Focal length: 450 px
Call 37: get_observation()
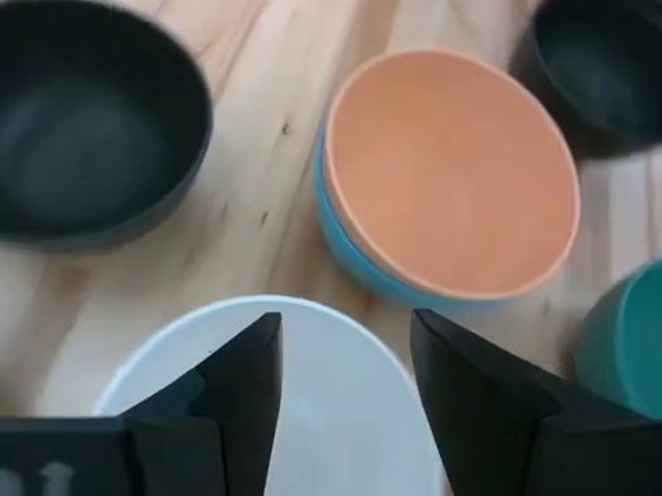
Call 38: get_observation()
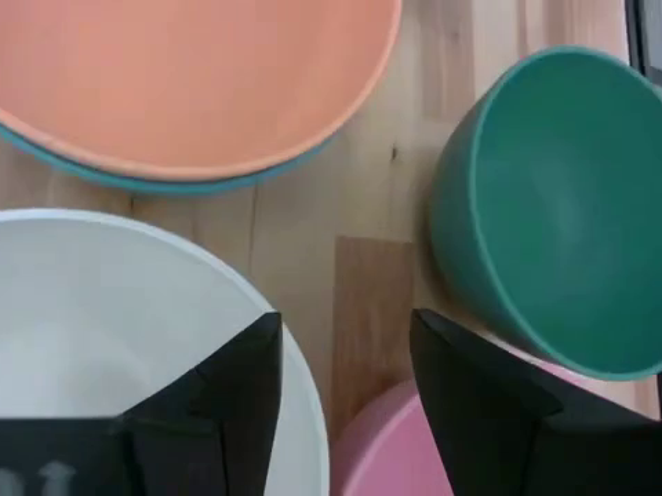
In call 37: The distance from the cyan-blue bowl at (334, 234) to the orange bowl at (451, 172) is 11.6 centimeters.
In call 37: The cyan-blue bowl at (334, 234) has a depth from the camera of 23.5 centimeters.
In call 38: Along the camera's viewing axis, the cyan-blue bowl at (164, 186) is 12.3 centimeters out.
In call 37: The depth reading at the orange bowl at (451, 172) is 30.8 centimeters.
